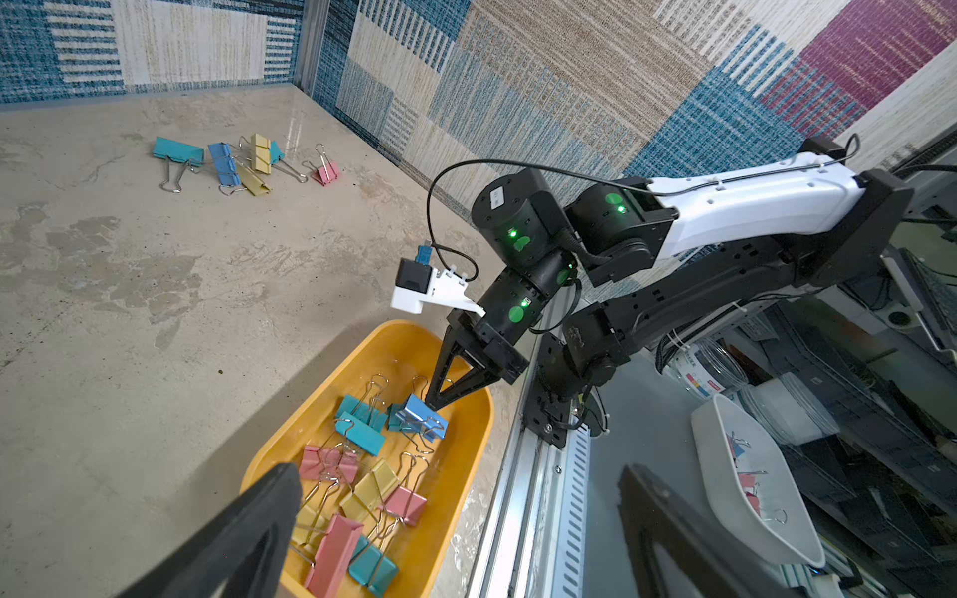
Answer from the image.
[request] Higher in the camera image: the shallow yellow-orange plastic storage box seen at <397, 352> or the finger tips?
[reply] the shallow yellow-orange plastic storage box seen at <397, 352>
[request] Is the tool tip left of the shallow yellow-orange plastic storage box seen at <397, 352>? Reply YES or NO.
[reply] NO
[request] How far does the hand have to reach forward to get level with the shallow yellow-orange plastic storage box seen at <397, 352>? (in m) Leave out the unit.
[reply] 0.280
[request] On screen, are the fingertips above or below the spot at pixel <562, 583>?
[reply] above
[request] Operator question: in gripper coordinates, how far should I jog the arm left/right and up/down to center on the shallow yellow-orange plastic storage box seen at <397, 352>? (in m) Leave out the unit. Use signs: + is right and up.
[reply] (-0.083, -0.168)
